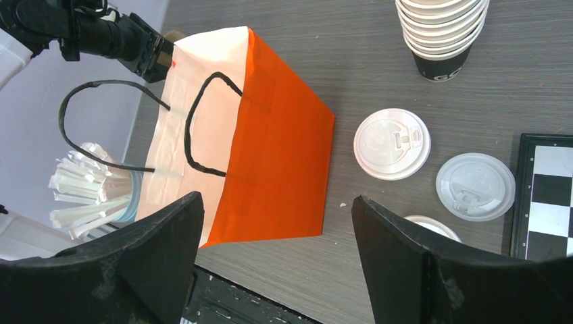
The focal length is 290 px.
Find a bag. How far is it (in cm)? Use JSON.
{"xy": [241, 144], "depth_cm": 27.8}
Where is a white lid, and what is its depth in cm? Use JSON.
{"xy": [474, 180], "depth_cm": 39.7}
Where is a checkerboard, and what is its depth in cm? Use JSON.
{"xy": [544, 210], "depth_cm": 35.0}
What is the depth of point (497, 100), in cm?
40.9
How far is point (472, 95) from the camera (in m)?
0.424
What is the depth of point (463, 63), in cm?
41.7
